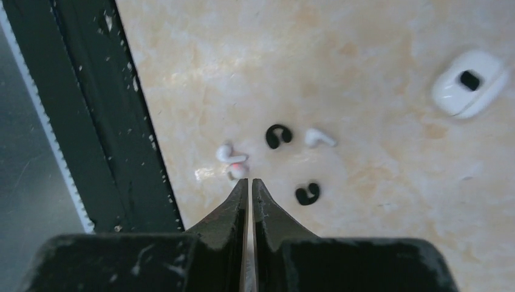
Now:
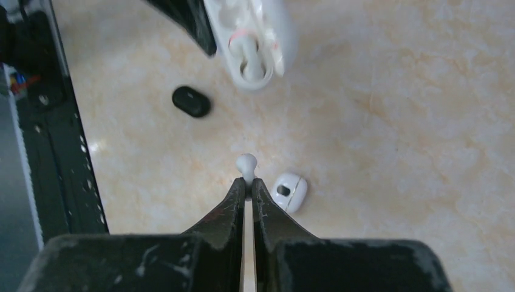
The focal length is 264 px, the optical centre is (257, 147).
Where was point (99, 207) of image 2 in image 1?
[128, 65]
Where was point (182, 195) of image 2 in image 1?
[275, 64]
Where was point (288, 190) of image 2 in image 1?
[479, 82]
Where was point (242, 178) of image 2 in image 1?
moved
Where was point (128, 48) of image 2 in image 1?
out of view
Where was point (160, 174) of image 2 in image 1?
[239, 21]
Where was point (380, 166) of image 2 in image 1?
out of view
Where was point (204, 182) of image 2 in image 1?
[318, 47]
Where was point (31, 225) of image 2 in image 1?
[17, 79]
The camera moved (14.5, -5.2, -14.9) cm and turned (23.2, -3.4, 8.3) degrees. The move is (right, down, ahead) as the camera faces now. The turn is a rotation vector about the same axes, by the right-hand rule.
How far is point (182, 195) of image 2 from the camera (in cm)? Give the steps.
In image 1: (275, 64)
Lens distortion: small
With the camera's turn undone = (275, 64) rotated by (-23.2, 3.4, -8.3) degrees = (286, 170)
Disparity in x = 286 - 182 = 104 px
Pixels from centre = 286 - 257 = 29 px
Depth = (focal length × move right - pixels from centre × move ahead) / disparity = (264 × 14.5 - 29 × (-14.9)) / 104 = (3828 - (-432.1)) / 104 = 4260.1 / 104 = 41.0 cm
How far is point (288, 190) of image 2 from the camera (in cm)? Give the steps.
In image 1: (479, 82)
Lens distortion: small
With the camera's turn undone = (479, 82) rotated by (-23.2, 3.4, -8.3) degrees = (493, 157)
Disparity in x = 493 - 288 = 205 px
Pixels from centre = 493 - 257 = 236 px
Depth = (focal length × move right - pixels from centre × move ahead) / disparity = (264 × 14.5 - 236 × (-14.9)) / 205 = (3828 - (-3516.4)) / 205 = 7344.4 / 205 = 35.8 cm
